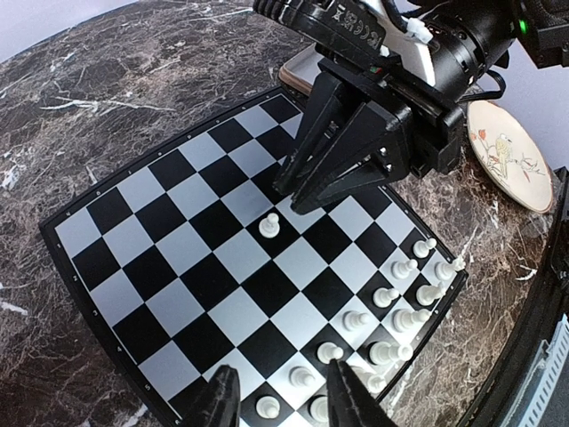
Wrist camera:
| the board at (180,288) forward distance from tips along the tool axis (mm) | 105 |
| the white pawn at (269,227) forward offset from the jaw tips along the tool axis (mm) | 149 |
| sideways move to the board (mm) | left 72 |
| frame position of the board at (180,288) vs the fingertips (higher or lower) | higher |
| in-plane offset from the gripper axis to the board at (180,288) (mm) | left 72; down 45 |
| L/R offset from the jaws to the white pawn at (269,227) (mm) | left 9 |
